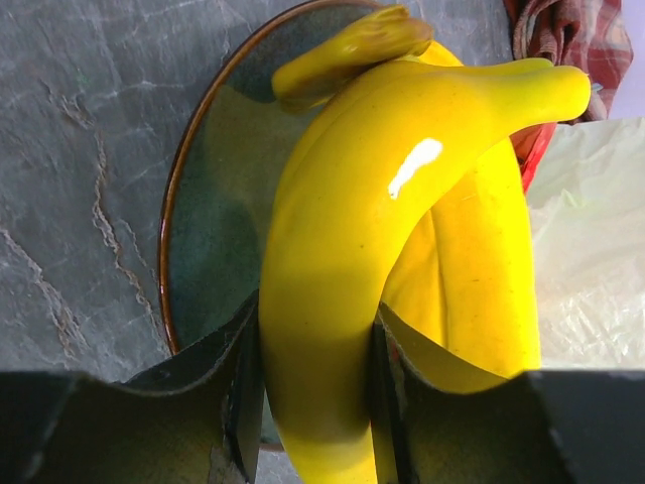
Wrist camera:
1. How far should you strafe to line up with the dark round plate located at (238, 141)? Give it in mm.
For the dark round plate located at (238, 141): 26 mm to the left.
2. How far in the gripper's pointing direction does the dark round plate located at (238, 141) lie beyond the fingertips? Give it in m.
Still 0.035 m.
